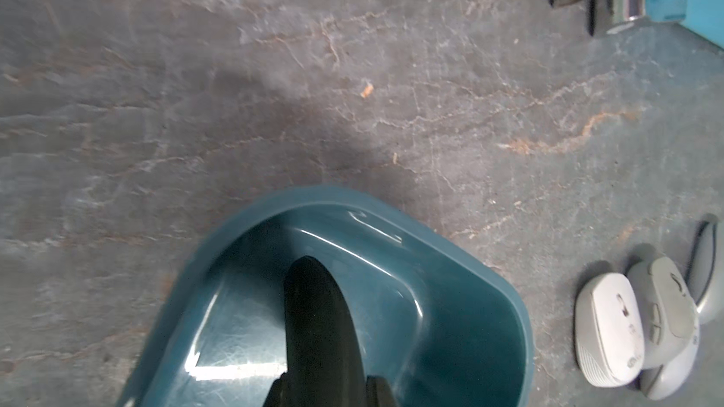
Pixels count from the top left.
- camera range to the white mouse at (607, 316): 24 cm.
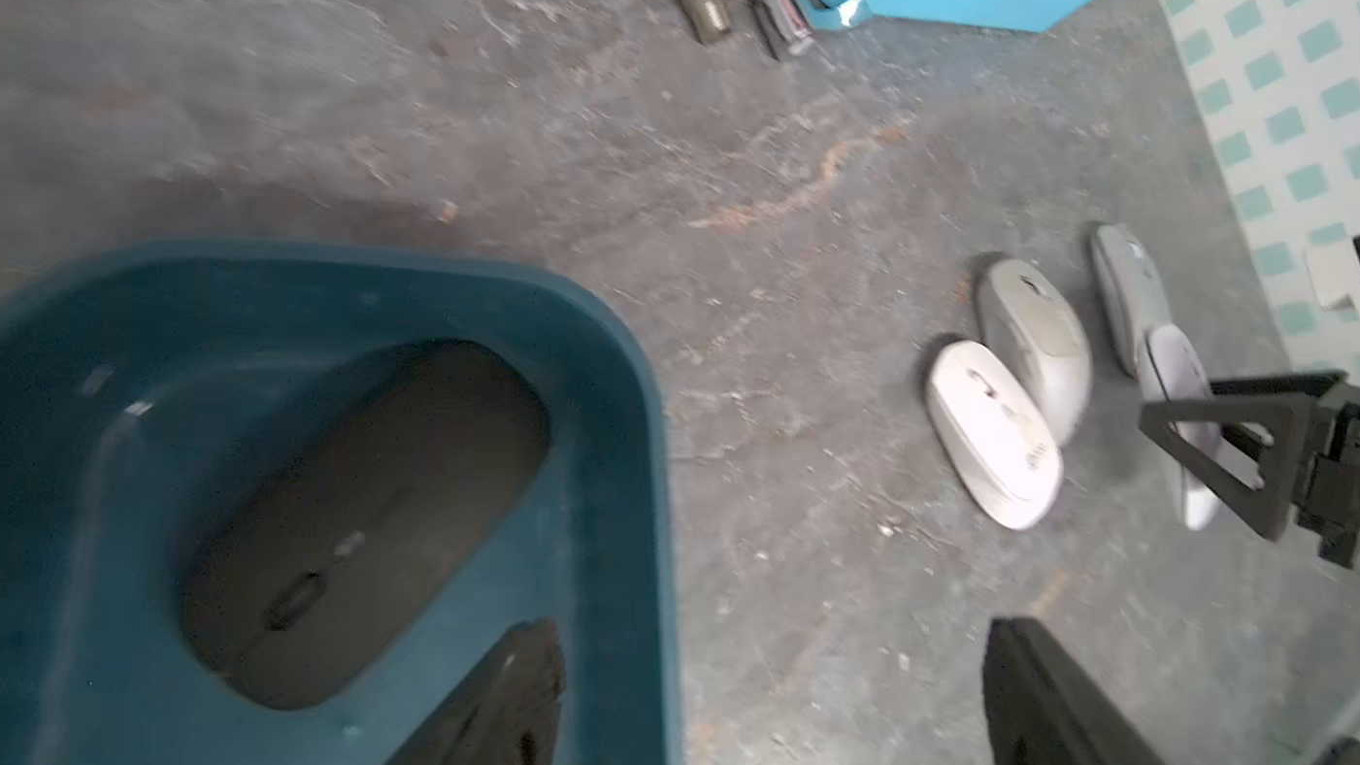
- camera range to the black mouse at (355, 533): 19 cm.
